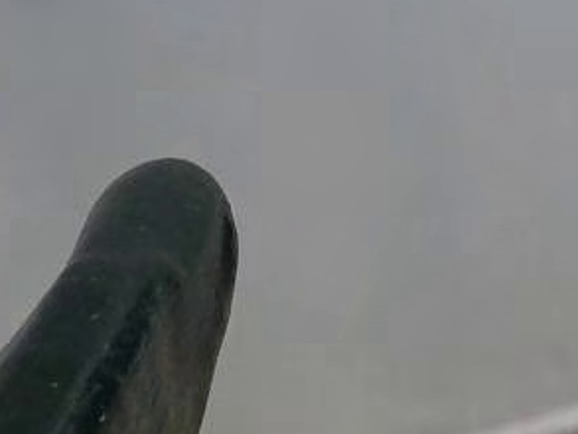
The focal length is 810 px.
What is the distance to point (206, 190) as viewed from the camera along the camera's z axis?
3.92 inches

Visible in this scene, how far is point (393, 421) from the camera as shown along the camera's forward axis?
85.5 centimetres

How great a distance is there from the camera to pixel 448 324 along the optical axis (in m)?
0.79

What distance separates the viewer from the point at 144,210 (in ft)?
0.30
